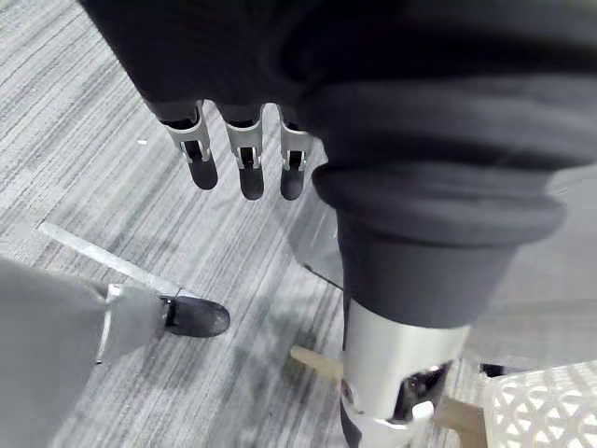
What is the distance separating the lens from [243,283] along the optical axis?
1.832ft

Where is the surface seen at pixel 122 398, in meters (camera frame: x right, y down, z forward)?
(-0.295, 0.266, 0.453)

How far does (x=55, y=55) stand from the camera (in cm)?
56.7

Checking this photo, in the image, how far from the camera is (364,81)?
2.02 inches

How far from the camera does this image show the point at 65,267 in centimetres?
47.4

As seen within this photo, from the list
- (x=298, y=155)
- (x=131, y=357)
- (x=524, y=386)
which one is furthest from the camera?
(x=131, y=357)

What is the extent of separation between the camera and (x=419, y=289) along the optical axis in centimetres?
7.1

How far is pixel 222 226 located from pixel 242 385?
11.91 inches

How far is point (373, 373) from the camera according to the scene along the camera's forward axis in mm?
91

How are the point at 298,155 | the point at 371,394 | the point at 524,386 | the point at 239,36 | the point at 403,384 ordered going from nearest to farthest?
the point at 239,36 → the point at 403,384 → the point at 371,394 → the point at 298,155 → the point at 524,386

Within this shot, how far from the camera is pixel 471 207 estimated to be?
58mm

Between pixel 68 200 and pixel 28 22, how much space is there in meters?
0.410

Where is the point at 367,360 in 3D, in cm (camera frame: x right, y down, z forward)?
(2.0, 4.1, 9.0)

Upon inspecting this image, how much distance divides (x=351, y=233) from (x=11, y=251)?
24.71 inches

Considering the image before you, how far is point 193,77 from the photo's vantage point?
0.075 metres

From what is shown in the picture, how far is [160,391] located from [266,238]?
12.73 inches

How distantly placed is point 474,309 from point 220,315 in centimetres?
49.0

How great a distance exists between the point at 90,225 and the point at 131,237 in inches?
2.68

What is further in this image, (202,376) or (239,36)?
(202,376)

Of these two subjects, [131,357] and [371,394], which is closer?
[371,394]

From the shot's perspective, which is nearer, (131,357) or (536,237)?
(536,237)

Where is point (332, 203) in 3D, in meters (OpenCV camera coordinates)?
(0.007, -0.007, 0.070)

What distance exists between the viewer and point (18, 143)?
0.504 m
